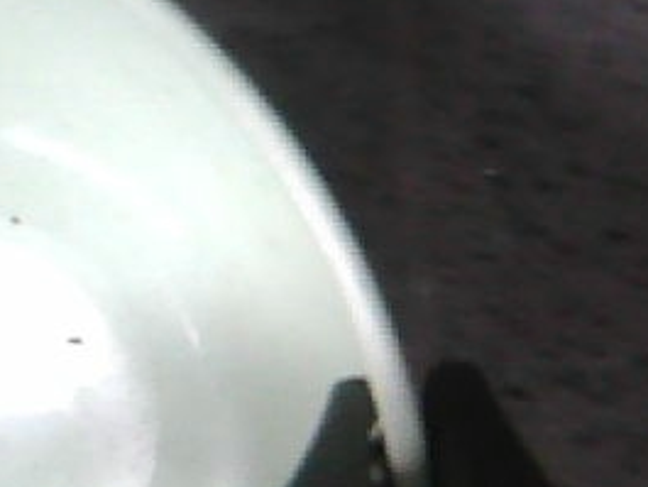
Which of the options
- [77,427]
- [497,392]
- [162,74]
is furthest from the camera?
[497,392]

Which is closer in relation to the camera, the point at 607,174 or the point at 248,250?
the point at 248,250

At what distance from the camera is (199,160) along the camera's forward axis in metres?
0.143

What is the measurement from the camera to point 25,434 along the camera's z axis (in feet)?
0.541

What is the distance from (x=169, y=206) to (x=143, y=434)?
32mm

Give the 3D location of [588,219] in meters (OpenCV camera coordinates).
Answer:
(0.040, -0.004, 0.181)

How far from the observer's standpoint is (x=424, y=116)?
184 millimetres

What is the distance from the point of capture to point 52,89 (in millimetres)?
145

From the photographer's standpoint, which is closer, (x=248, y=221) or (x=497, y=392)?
(x=248, y=221)

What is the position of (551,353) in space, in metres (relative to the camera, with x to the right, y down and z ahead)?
(0.035, 0.017, 0.183)

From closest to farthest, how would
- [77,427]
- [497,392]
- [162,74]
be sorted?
[162,74] → [77,427] → [497,392]

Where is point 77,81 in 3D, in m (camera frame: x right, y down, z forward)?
(-0.029, -0.019, 0.143)

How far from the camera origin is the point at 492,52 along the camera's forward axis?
7.15 inches

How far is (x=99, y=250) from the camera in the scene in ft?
0.516

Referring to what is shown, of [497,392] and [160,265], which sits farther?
[497,392]

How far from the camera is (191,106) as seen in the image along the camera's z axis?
0.453 ft

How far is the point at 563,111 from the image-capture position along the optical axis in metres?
0.180

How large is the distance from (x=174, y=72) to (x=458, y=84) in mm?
60

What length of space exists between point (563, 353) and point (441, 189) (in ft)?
0.101

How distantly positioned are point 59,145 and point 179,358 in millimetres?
31

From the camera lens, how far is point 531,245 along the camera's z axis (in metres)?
0.182

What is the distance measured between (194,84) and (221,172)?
0.012m

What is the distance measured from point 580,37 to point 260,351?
7.1cm
